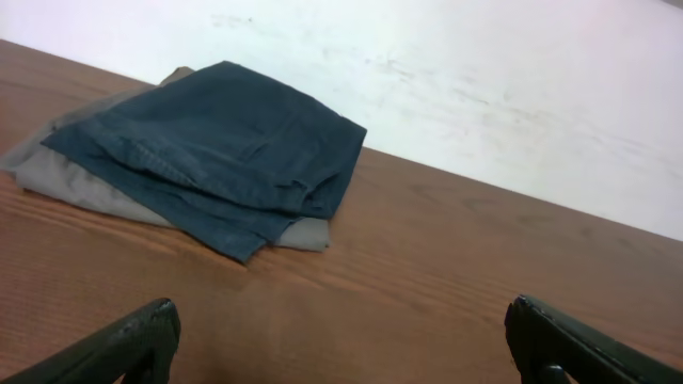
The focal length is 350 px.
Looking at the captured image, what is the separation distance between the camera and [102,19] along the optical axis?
0.52 meters

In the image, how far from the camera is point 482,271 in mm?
422

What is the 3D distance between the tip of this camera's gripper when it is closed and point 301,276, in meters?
0.24

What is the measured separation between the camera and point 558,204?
678 mm

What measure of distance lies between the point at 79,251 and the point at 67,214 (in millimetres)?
48

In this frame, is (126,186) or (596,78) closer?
(126,186)

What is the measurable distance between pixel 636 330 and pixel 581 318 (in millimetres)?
83

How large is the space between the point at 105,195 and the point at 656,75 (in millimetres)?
776

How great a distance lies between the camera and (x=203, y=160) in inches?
14.29

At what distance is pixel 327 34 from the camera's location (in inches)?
20.64

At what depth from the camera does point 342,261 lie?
1.179 feet

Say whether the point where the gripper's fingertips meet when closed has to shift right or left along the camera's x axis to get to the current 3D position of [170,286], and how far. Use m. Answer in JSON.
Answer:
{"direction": "left", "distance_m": 0.137}

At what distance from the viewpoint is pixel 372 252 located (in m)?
0.39

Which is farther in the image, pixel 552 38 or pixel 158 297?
pixel 552 38

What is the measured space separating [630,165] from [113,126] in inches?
31.95

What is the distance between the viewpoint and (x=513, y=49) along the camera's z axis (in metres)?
0.53

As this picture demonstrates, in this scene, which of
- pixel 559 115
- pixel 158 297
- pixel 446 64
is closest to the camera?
pixel 158 297

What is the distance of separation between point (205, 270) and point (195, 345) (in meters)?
0.07

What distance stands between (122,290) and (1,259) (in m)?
0.09

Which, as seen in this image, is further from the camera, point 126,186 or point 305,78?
point 305,78

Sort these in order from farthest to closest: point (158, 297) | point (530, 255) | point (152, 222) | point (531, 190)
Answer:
point (531, 190) > point (530, 255) > point (152, 222) > point (158, 297)

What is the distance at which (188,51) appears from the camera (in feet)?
1.77

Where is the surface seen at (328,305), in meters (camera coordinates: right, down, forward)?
(-0.014, 0.100, 0.307)

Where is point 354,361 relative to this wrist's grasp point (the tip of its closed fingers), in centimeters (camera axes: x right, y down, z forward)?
(0.9, 9.8, 17.5)

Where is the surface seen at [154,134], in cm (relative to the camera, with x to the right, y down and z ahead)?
(-20.1, -6.2, 36.5)

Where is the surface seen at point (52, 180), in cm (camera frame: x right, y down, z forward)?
(-25.9, -1.1, 30.5)

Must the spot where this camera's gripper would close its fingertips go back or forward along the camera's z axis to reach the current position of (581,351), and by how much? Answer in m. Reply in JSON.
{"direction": "back", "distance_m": 0.029}
